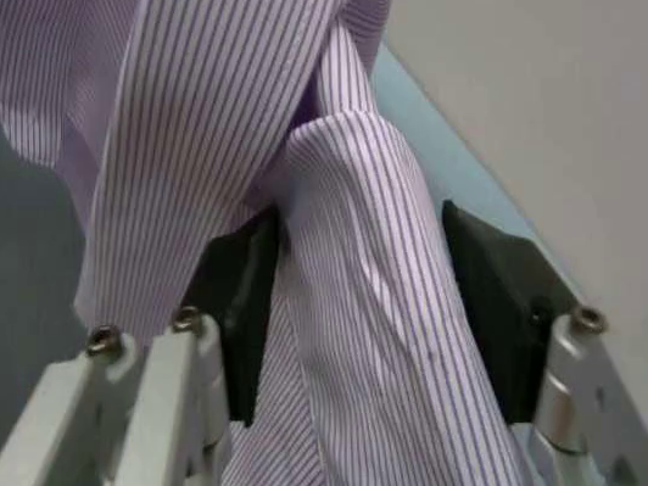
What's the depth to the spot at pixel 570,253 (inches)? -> 24.9 inches
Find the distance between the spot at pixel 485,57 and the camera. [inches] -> 26.0 inches
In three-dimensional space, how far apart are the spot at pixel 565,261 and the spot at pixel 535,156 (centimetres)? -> 13.8 centimetres
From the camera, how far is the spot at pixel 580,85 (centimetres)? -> 56.7 centimetres
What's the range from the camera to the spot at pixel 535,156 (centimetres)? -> 64.0 centimetres
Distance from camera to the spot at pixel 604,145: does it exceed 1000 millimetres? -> nope
